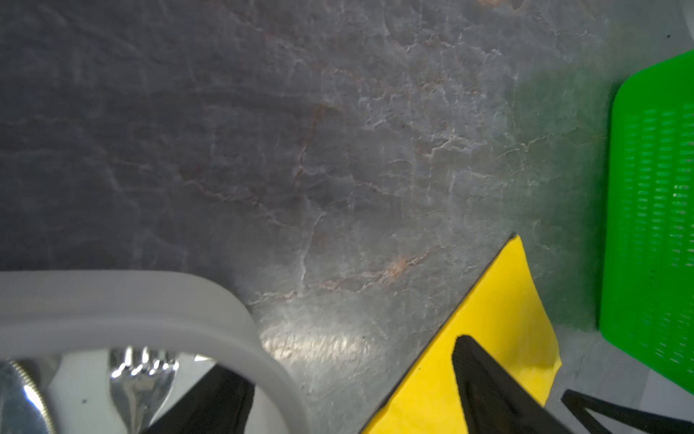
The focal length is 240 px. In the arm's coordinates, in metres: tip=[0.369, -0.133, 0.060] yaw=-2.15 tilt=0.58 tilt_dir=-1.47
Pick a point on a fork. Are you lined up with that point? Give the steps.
Fork: pixel (143, 368)
Where the gripper would land: (310, 303)
Offset right in the image ≈ -0.073 m
Offset up in the image ≈ -0.011 m
Image right, in the arm's axes = (cos(yaw), sin(yaw)) = (cos(-2.15), sin(-2.15)) = (-0.547, -0.837)
Image up, in the arm's axes = (-sin(yaw), cos(yaw)) = (0.837, -0.547)
Move = offset right × image right + offset up × image up = -0.073 × (-0.547, -0.837) + (-0.011) × (0.837, -0.547) = (0.031, 0.067) m
New position = tip + move = (0.369, -0.133) + (0.031, 0.067) = (0.400, -0.066) m
Length of the move = √(0.031² + 0.067²) = 0.074 m
Lined up (within 0.02 m)? 0.074 ≥ 0.02, so no
